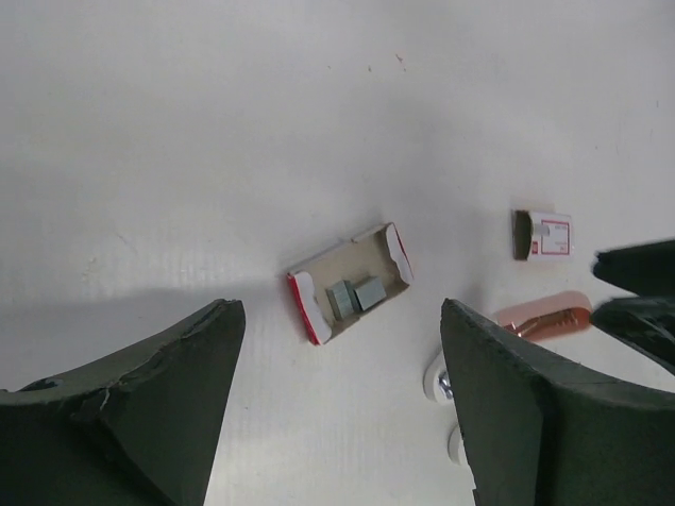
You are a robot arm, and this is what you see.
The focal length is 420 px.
Which one is more in the foreground, the spot at x=275, y=401 or the spot at x=74, y=150?
=> spot at x=74, y=150
Which lies at a shorter distance from the camera: the spot at x=520, y=19 or the spot at x=344, y=127?
=> spot at x=344, y=127
How long would a straight line from the spot at x=429, y=179 to the spot at x=74, y=150 be? Answer in centimetres. Just the number.
=> 19.6
Find the distance between the spot at x=578, y=250 and the camera. Answer in centimetres. Just the number.
=> 38.3
How far from the spot at x=578, y=250 is the spot at x=275, y=401? Answer in centimetres. Just the number.
=> 32.2
How far away from the viewer does the spot at x=429, y=179 sit? Answer in centimetres. Just the number.
=> 27.1
Let me know the depth of the spot at x=424, y=132. Answer in centimetres. Just the number.
=> 27.1
